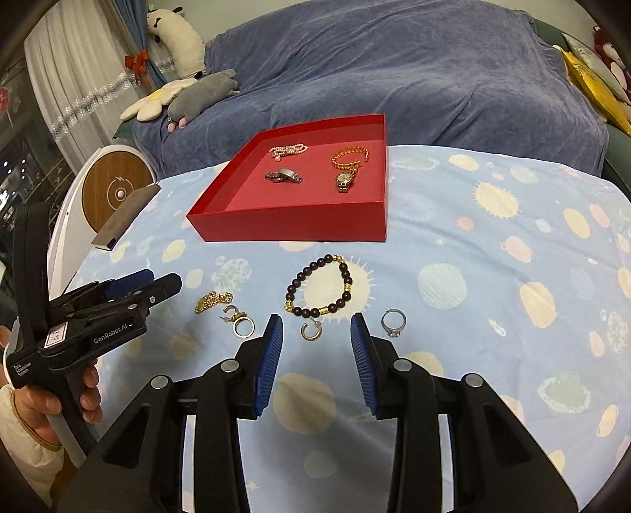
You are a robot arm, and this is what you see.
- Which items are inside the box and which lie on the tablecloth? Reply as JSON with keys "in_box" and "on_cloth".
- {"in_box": ["gold bracelet-like piece with a watch-like face", "pale chain-like piece", "dark silvery piece"], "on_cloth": ["dark beaded bracelet", "gold chain-like piece", "several rings or ring-shaped pieces"]}
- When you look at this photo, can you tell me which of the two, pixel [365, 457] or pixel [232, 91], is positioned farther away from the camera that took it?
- pixel [232, 91]
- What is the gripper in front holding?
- Nothing; its jaws are open and empty.
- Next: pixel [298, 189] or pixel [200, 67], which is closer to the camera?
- pixel [298, 189]
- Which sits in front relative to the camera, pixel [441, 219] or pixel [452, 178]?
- pixel [441, 219]
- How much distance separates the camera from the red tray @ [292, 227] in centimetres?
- approx. 25.1 centimetres
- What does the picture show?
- Jewelry lies in a red box and on a table with a light blue patterned cloth, with gripper jaws in front, a hand holding another gripper at the left, and a blue-grey covered sofa with plush toys behind.
